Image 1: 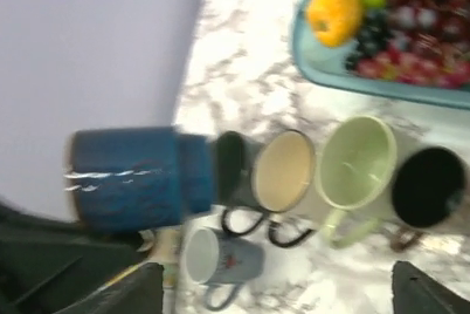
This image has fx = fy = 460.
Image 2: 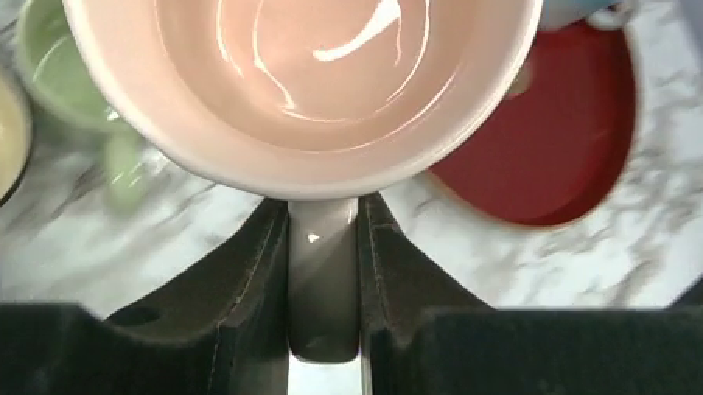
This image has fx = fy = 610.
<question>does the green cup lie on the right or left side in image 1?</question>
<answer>Right.</answer>
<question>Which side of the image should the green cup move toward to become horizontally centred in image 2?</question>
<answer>Right.</answer>
